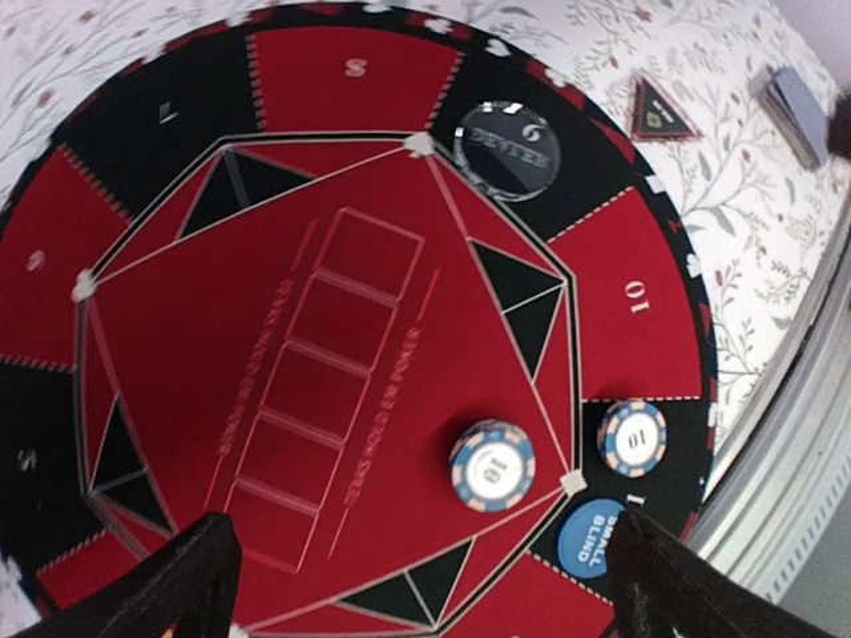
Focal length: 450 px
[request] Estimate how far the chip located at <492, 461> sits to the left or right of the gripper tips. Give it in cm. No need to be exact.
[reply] right: 3
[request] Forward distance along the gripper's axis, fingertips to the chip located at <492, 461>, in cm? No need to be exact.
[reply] 9
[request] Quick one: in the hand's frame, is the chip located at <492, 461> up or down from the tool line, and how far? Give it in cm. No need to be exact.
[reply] down: 6
